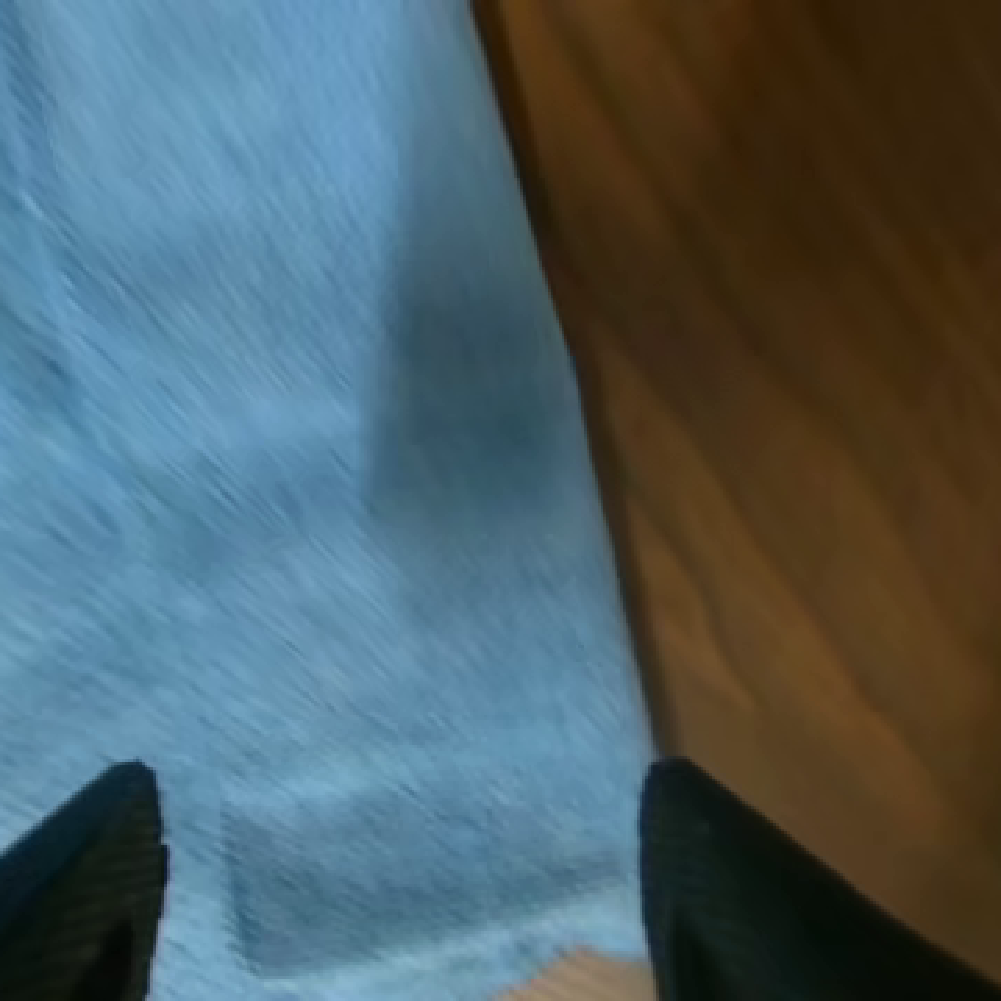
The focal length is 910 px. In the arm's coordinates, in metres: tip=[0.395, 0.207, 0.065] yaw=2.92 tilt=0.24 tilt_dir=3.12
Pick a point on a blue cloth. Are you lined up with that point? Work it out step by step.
Blue cloth: pixel (48, 462)
Spot straight below the gripper: (297, 543)
Error right in the image ~ -0.039 m
Error up in the image ~ 0.018 m
Image right, in the arm's axes = (cos(yaw), sin(yaw)) = (cos(2.92), sin(2.92)) = (-0.976, 0.220)
Image up, in the arm's axes = (-sin(yaw), cos(yaw)) = (-0.220, -0.976)
Move = error right * image right + error up * image up = -0.039 * (-0.976, 0.220) + 0.018 * (-0.220, -0.976) = (0.034, -0.026) m
New position = tip + move = (0.395, 0.207) + (0.034, -0.026) = (0.429, 0.181) m
Length of the move = sqrt(0.034**2 + (-0.026)**2) = 0.043 m
Lined up (within 0.02 m)? 0.043 >= 0.02, so no
